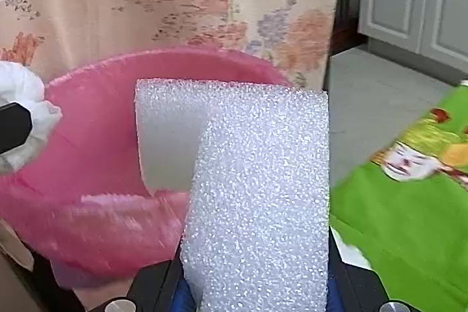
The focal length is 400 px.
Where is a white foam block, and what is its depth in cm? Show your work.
Location: (254, 246)
Endpoints: (183, 237), (327, 239)
Size in the image = sqrt((327 - 183)^2 + (239 - 237)^2) = 144 px
Physical size: about 3.7 cm
Distance from the camera = focal length * physical size / size in the image = 400 * 3.7 / 144 = 10.3 cm
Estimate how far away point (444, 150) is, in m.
0.366
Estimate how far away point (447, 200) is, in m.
0.307
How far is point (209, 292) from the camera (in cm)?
9.1
